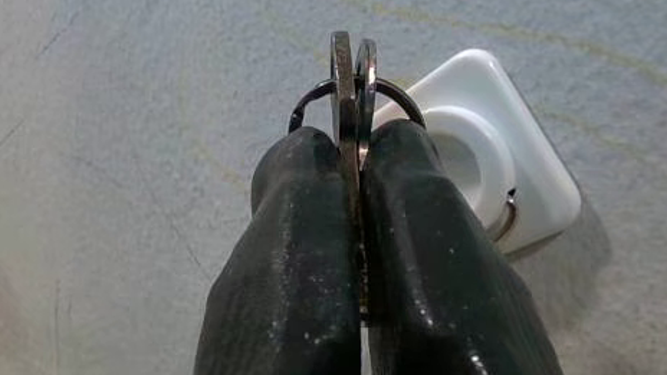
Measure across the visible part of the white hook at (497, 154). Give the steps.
True span ≈ 4.0 cm
Edges: (440, 65), (550, 237)
Span in pixels = sqrt((550 - 440)^2 + (237 - 65)^2) = 204 px
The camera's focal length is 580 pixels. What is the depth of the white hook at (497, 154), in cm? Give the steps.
Distance from the camera = focal length * true span / span in pixels = 580 * 4.0 / 204 = 11.4 cm
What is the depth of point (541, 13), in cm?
11.0
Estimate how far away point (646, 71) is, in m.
0.100
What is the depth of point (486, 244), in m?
0.069
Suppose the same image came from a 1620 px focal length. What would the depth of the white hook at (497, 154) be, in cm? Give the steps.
Distance from the camera = focal length * true span / span in pixels = 1620 * 4.0 / 204 = 31.8 cm
